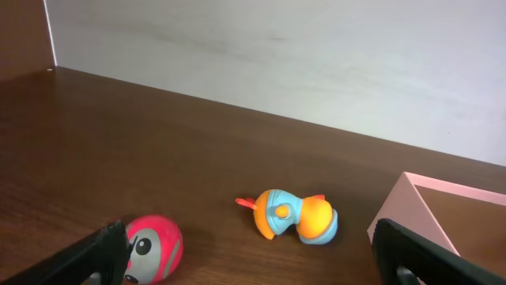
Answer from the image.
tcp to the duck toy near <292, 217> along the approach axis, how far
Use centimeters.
15.0
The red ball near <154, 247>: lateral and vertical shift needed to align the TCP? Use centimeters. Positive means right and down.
[-8.1, 9.7]
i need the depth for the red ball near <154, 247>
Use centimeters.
20.9
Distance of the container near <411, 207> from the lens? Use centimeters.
27.2
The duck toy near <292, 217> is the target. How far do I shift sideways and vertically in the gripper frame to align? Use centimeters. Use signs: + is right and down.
[4.4, 12.8]
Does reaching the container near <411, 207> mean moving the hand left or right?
right
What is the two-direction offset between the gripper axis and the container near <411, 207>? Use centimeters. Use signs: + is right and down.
[16.9, 11.0]
